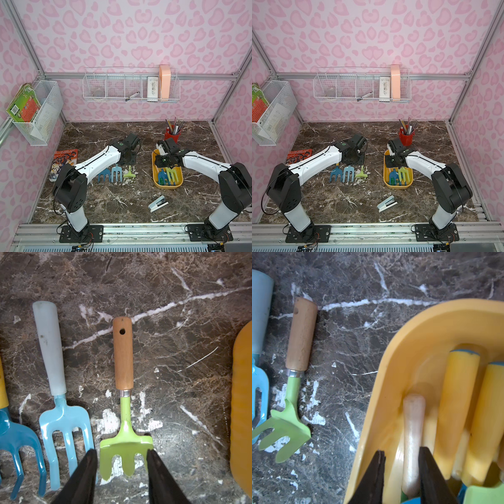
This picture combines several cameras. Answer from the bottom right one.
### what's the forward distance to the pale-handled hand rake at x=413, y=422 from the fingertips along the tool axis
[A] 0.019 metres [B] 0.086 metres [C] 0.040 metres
C

